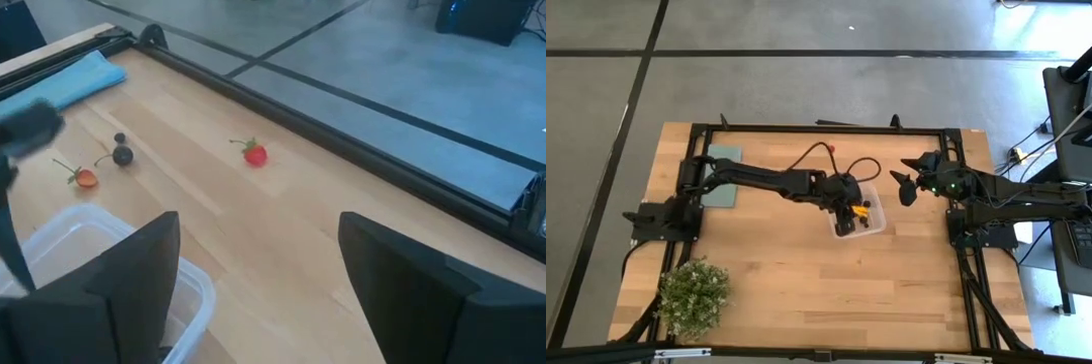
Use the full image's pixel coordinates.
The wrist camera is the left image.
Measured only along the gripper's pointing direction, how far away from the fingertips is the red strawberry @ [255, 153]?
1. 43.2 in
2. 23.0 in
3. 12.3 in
3.

